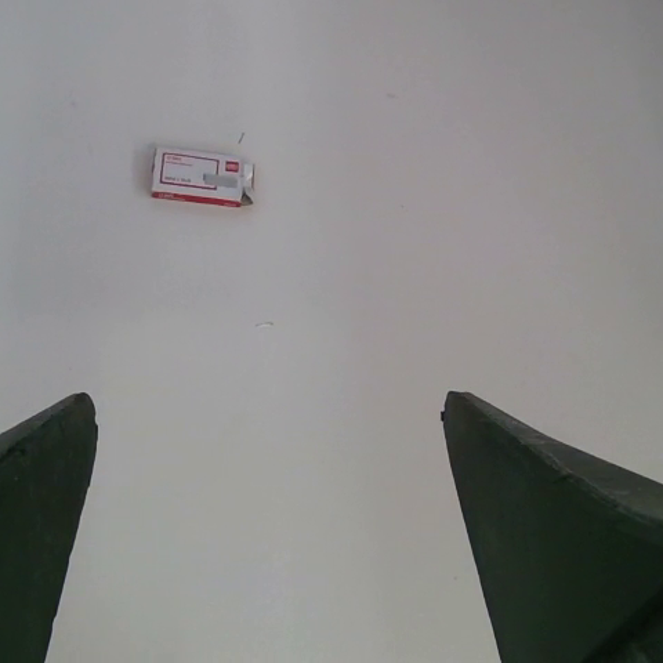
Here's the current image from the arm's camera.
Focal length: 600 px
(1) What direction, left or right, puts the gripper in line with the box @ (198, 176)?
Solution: left
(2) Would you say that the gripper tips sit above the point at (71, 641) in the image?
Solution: yes
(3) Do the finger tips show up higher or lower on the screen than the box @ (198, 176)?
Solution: lower
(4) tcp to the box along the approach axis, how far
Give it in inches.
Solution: approx. 11.8 in
